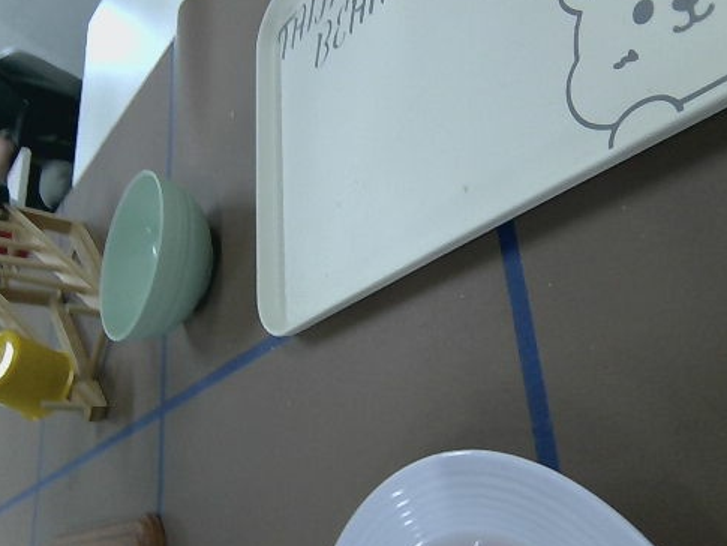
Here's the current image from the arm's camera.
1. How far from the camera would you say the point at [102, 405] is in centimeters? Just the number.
70.7
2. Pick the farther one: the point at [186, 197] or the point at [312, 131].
point at [186, 197]
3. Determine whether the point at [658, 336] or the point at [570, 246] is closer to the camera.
point at [658, 336]
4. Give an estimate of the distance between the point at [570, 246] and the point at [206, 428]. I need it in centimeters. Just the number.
33.6
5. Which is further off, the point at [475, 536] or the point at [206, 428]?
point at [206, 428]
